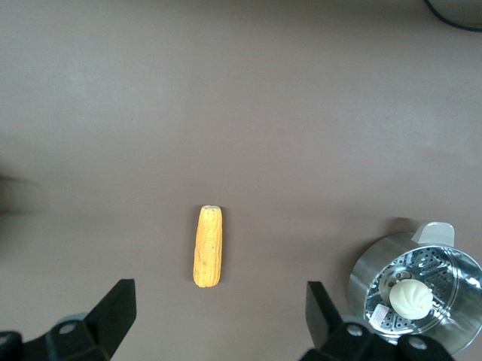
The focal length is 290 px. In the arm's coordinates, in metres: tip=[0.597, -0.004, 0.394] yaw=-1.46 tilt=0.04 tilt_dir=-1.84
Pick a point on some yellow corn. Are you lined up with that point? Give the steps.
Yellow corn: pixel (206, 274)
Where the gripper would land: (227, 186)
Offset right in the picture ≈ -0.043 m
Offset up in the picture ≈ -0.156 m
Picture right, in the arm's axes = (cos(yaw), sin(yaw)) = (cos(-1.46), sin(-1.46)) = (0.111, -0.994)
Picture up, in the arm's axes = (-sin(yaw), cos(yaw)) = (0.994, 0.111)
Move = offset right × picture right + offset up × picture up = -0.043 × (0.111, -0.994) + (-0.156) × (0.994, 0.111) = (-0.160, 0.025) m
New position = tip + move = (0.597, -0.004) + (-0.160, 0.025) = (0.437, 0.021) m
Distance to move = √((-0.160)² + 0.025²) = 0.162 m
Lined up (within 0.02 m)? 0.162 ≥ 0.02, so no
